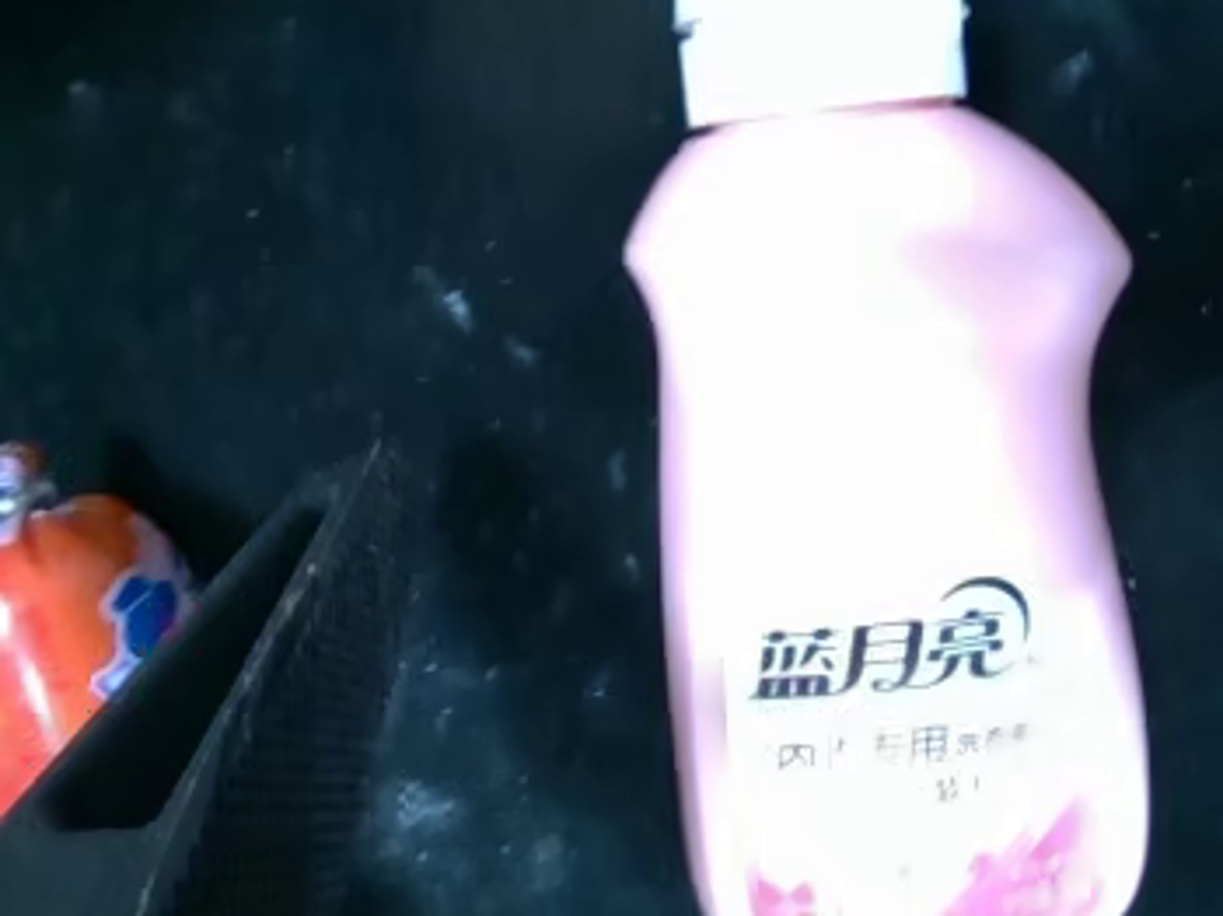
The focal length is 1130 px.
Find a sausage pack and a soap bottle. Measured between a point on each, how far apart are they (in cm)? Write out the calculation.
Sausage pack: at (33, 624), depth ~ 11.3 cm
Soap bottle: at (868, 540), depth ~ 11.6 cm
Gap in the image plane ~ 8.5 cm
Depth gap = 11.6 - 11.3 = 0.3 cm
Straight-line distance = sqrt(gap in the image plane**2 + depth gap**2) = sqrt(8.5**2 + 0.3**2) = 8.5 cm
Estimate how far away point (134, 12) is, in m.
0.121
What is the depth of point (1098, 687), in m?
0.123
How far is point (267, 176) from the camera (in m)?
0.127
